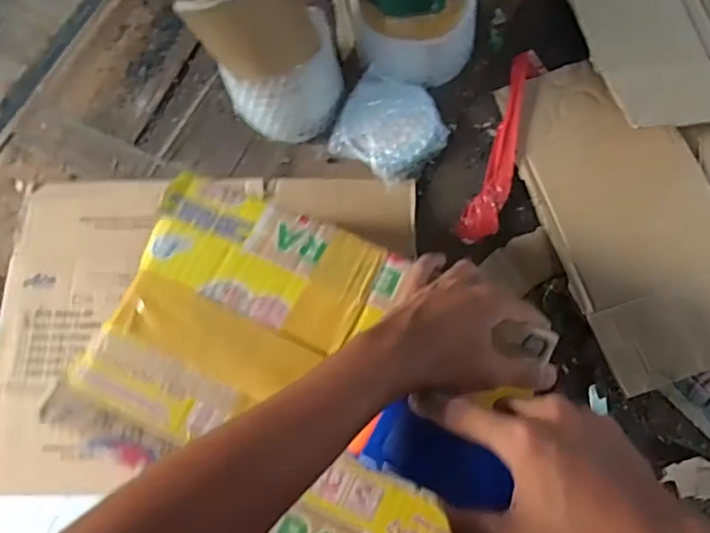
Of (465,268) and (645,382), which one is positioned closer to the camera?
(465,268)

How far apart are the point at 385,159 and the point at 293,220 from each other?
210mm

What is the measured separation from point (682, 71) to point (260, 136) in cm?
50.7

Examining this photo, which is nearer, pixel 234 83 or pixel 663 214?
pixel 663 214

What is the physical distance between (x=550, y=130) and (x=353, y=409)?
45.9 cm

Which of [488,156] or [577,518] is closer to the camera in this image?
[577,518]

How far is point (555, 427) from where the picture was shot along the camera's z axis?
1.003 feet

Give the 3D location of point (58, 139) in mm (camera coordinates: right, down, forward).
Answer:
(-340, -150, 766)

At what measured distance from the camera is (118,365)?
18.72 inches

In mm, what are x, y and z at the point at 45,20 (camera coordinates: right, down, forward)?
(-726, -595, 1571)

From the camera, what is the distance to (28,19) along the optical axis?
5.245 ft

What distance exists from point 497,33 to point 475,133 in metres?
0.14

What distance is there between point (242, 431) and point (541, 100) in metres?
0.54

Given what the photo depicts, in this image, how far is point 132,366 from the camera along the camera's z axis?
476mm

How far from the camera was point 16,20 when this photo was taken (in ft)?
5.25

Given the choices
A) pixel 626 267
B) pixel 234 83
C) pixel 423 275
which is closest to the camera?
pixel 423 275

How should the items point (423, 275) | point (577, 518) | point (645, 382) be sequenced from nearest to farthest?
point (577, 518) → point (423, 275) → point (645, 382)

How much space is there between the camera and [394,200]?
66.5 cm

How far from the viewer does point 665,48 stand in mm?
648

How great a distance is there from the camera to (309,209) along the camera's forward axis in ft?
2.19

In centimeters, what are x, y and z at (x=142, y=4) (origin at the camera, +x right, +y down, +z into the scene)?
(-26.1, -33.2, 80.1)

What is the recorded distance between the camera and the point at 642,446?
22.30 inches

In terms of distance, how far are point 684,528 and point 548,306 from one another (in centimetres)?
35.9
